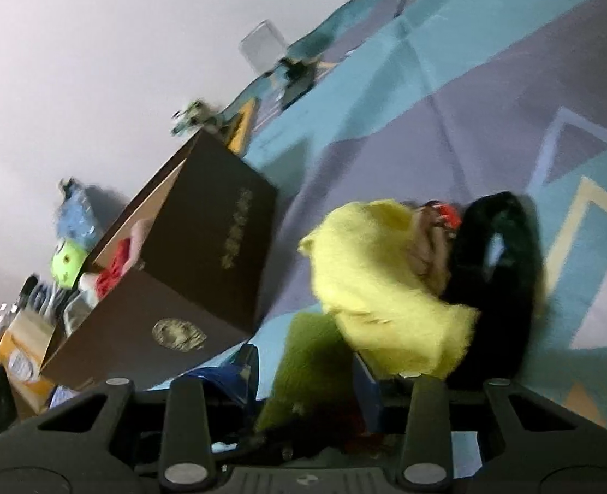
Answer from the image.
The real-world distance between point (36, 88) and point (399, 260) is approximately 94.6 cm.
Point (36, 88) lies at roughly 74.9 cm from the camera.
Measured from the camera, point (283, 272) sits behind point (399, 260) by 12.6 cm.
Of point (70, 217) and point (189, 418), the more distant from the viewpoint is point (70, 217).
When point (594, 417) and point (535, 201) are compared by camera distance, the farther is point (535, 201).
